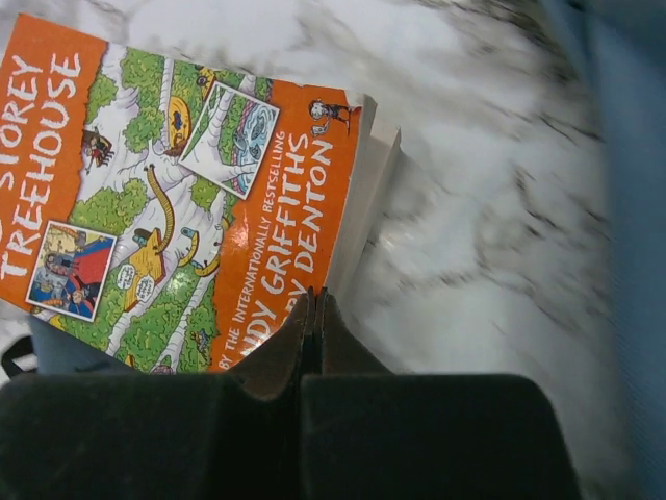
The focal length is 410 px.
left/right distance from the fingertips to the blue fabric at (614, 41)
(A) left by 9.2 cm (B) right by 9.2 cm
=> (B)
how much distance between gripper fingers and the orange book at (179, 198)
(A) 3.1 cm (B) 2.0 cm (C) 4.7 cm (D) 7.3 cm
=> (D)
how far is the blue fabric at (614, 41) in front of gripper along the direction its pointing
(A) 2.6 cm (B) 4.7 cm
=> (B)
